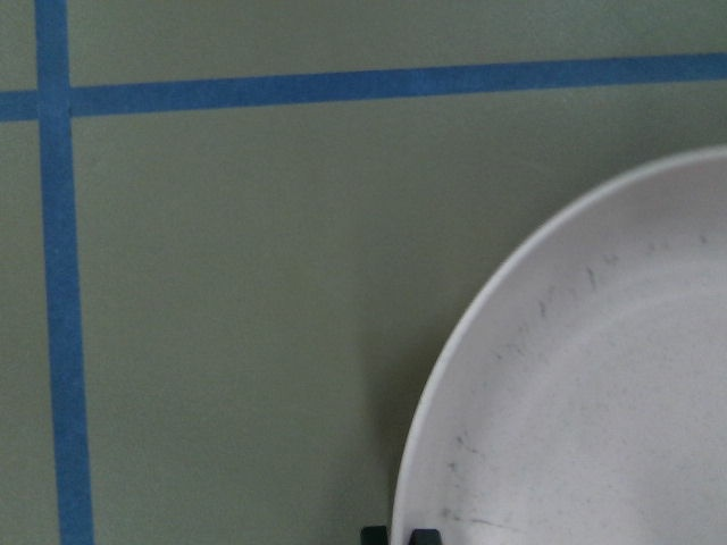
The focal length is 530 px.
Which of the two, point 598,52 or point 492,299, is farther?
point 598,52

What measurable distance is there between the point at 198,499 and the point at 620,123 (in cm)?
18.6

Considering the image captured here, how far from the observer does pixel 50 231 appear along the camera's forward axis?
0.543 feet

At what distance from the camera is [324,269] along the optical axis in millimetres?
171

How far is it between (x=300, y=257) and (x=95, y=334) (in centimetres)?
6.8

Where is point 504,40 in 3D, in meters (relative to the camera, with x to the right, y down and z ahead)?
(0.048, -0.080, 0.180)

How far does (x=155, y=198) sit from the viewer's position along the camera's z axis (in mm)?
169

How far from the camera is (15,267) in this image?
0.164m

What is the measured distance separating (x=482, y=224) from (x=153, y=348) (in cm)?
11.3

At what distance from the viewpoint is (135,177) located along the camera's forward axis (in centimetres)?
16.9

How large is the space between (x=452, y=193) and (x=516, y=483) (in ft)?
0.309

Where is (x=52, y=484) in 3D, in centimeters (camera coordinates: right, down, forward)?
(-9.5, 6.4, 16.1)

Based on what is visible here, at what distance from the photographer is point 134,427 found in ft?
0.537

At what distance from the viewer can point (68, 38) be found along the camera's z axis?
0.170 metres

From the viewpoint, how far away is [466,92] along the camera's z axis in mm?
178

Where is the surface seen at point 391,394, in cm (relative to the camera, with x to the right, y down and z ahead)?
(0.9, 3.8, 17.0)

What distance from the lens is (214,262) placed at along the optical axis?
0.553 ft

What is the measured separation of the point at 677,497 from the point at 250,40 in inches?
7.97

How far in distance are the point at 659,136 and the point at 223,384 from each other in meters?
0.168
